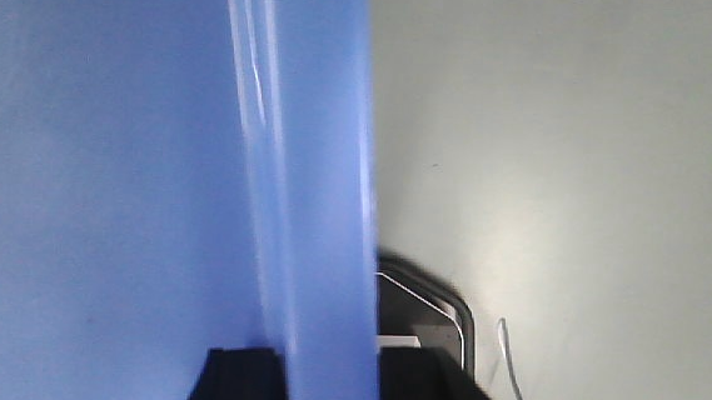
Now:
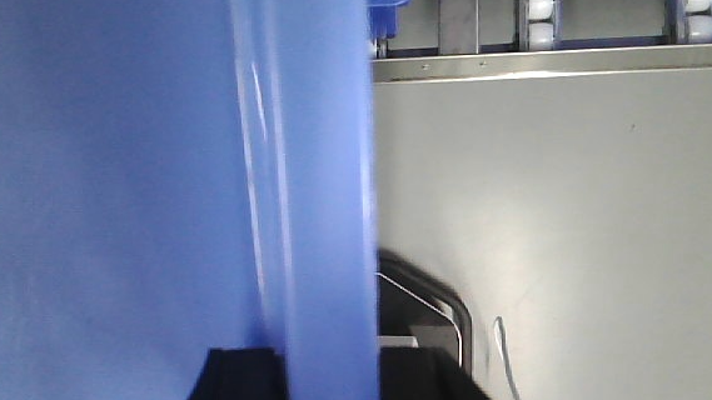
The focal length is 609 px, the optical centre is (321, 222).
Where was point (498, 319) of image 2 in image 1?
[502, 320]
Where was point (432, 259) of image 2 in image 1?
[435, 259]
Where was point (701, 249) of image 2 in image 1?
[708, 250]
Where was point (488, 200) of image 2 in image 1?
[492, 200]
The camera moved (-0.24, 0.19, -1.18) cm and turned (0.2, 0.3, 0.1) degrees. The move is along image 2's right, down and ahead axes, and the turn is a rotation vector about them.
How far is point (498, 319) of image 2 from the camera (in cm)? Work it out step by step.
In image 1: (502, 320)
Lens distortion: small
Corrected for the turn = (502, 320) rotated by (-0.2, -0.3, -0.1) degrees = (499, 322)
Parallax in y = 322 - 319 = 3 px, too small to triangulate
Depth by eye ~ 96.3 cm
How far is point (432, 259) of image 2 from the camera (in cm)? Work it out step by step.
In image 1: (435, 259)
Lens distortion: small
Corrected for the turn = (435, 259) rotated by (-0.2, -0.3, -0.1) degrees = (432, 261)
Parallax in y = 261 - 259 = 2 px, too small to triangulate
Depth by eye ~ 102.6 cm
